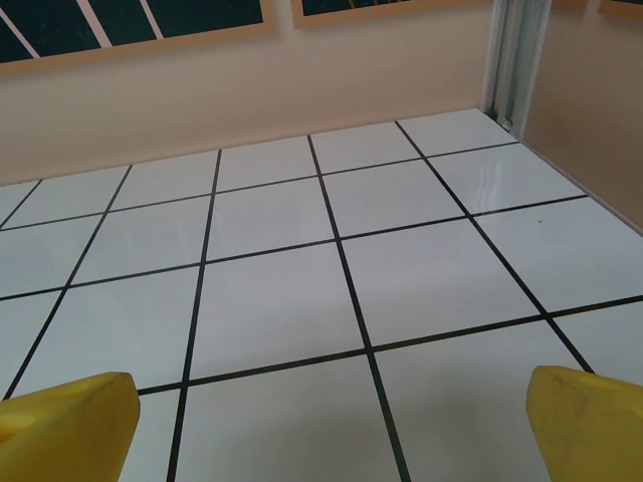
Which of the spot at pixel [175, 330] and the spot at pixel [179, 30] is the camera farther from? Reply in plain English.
The more distant is the spot at pixel [179, 30].

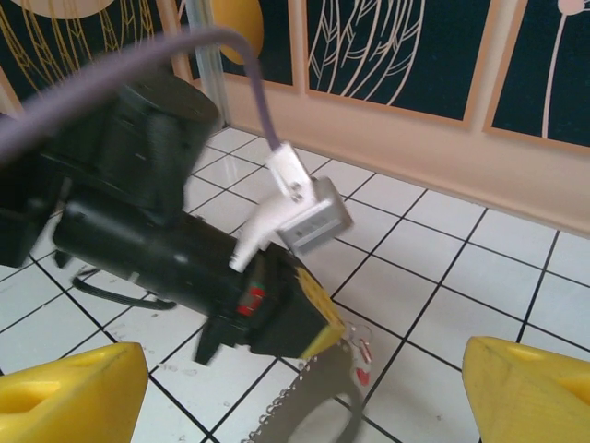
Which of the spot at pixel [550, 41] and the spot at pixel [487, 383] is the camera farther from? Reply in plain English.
The more distant is the spot at pixel [550, 41].

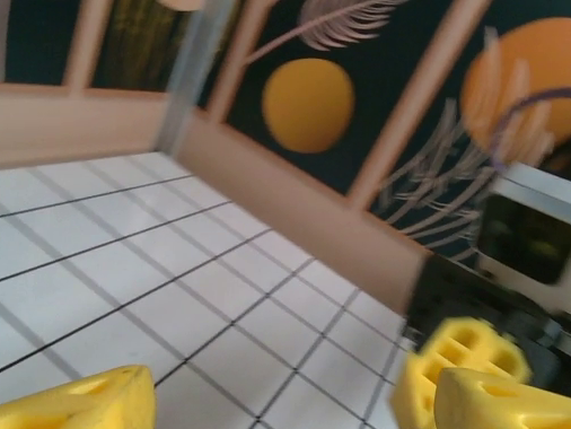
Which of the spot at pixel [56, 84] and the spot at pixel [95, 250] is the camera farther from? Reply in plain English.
The more distant is the spot at pixel [56, 84].

